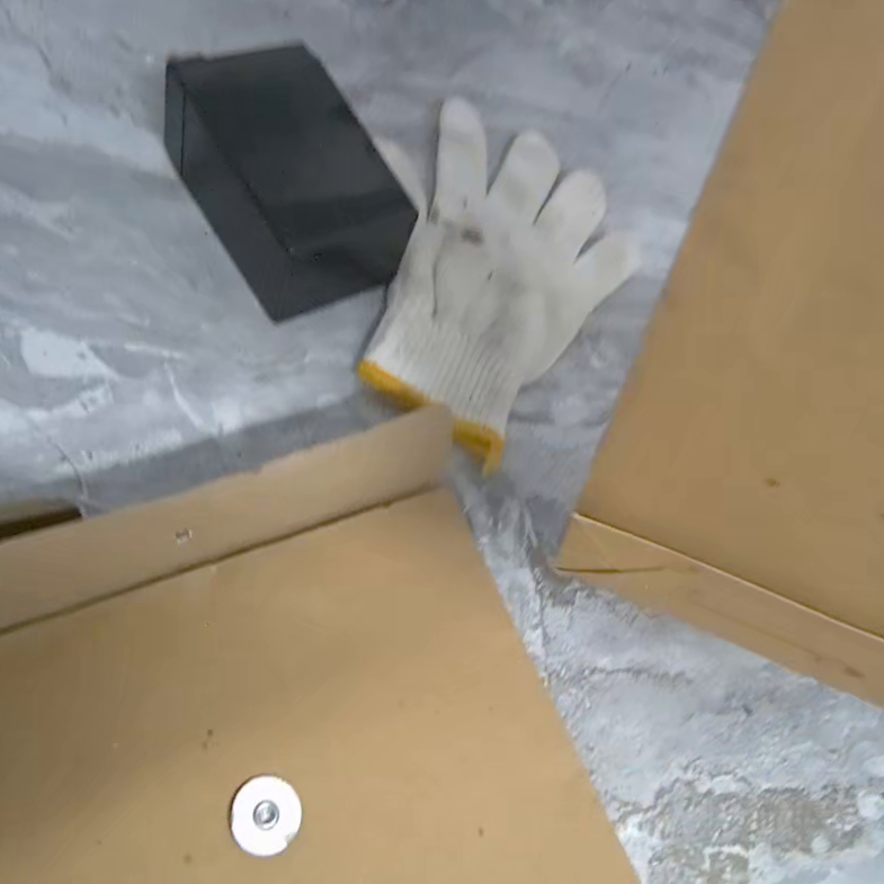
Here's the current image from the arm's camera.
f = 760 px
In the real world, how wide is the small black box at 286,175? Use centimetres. 8 centimetres.
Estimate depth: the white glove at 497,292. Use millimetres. 402 millimetres.
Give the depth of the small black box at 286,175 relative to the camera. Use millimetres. 331 millimetres.
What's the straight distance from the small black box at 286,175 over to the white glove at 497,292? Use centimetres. 12 centimetres.
